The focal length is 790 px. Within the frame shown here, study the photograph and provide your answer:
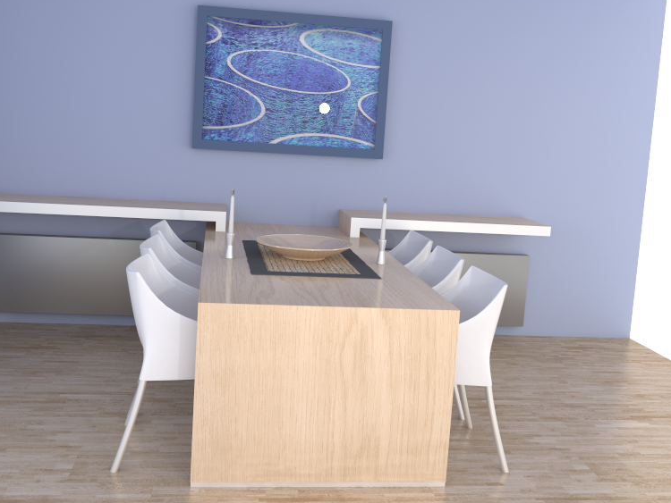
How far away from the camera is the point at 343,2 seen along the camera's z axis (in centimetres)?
511

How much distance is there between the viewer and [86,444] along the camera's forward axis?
337 cm

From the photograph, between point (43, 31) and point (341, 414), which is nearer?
point (341, 414)

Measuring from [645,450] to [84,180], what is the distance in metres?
3.59

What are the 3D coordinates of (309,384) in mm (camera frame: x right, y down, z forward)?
(-101, 507, 3050)

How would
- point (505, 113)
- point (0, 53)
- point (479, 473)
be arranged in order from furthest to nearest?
point (505, 113) → point (0, 53) → point (479, 473)

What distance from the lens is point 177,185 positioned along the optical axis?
5.15m

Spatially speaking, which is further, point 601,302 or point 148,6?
point 601,302

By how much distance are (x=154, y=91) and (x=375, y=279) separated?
7.44ft

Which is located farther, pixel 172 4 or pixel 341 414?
pixel 172 4

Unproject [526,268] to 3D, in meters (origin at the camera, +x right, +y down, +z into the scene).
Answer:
(1.32, 0.12, 5.51)

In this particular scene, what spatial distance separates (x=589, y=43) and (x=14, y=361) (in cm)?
417

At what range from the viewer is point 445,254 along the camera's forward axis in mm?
4214

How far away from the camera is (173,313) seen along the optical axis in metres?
3.09

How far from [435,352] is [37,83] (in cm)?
324

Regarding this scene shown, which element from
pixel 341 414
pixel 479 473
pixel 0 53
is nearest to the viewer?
pixel 341 414

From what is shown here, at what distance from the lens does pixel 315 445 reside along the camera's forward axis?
122 inches

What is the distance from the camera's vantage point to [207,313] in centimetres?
295

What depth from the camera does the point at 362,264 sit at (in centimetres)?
394

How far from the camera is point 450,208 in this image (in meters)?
5.45

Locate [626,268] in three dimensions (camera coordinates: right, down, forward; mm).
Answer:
(2081, 120, 5709)

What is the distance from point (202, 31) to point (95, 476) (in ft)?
9.59

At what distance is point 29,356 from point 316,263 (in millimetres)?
1806
